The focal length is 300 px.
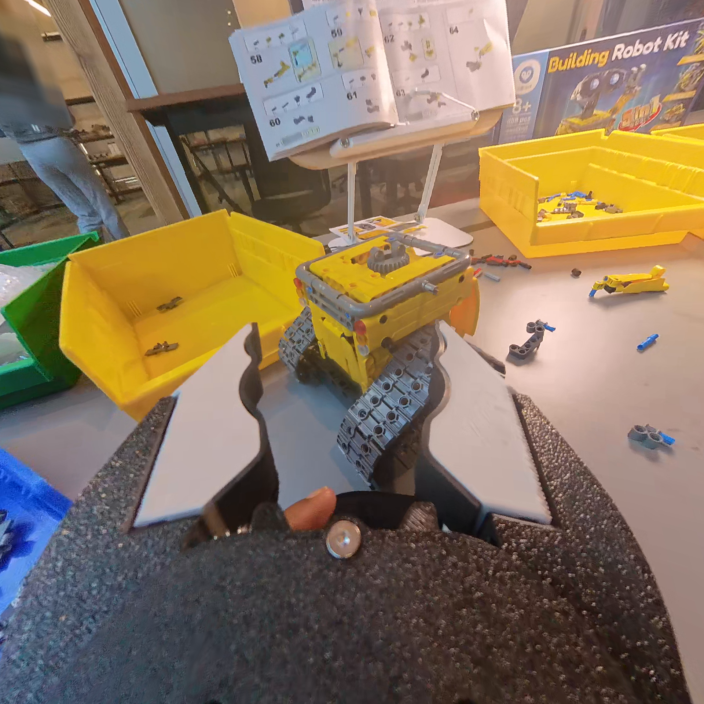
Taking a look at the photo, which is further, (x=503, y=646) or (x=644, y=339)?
(x=644, y=339)

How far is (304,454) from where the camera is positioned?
0.227 m

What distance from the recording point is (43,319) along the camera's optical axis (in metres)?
0.311

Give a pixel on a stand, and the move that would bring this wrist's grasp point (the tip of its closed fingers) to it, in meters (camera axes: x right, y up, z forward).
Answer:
(396, 142), offset (0.059, 0.262, 0.237)

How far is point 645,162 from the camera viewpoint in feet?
1.423

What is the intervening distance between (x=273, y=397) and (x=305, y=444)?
6.6cm

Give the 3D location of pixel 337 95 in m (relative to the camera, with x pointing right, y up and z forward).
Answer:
(-0.017, 0.300, 0.345)

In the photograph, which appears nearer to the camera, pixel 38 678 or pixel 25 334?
pixel 38 678

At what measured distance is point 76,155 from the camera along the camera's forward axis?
193.5 cm

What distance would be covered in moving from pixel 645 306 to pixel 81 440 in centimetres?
56.4

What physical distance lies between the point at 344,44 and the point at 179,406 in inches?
17.55

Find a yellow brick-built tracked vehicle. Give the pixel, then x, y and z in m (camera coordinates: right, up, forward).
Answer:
[381,304], at (0.016, 0.026, 0.163)

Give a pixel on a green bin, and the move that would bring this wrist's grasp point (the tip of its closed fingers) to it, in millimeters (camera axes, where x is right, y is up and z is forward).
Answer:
[34,316], offset (-322, 22, 147)

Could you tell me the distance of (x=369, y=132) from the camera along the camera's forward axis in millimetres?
370

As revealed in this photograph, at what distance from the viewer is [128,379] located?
263 millimetres

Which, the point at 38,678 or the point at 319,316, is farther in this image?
the point at 319,316

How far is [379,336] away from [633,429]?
0.184 meters

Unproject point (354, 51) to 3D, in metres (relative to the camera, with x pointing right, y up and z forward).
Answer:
(0.003, 0.345, 0.339)

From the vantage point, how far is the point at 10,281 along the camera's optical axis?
0.359 m

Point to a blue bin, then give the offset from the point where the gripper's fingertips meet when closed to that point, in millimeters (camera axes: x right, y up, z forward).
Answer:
(26,514), offset (-239, -134, 64)

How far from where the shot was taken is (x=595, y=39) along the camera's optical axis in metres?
0.486
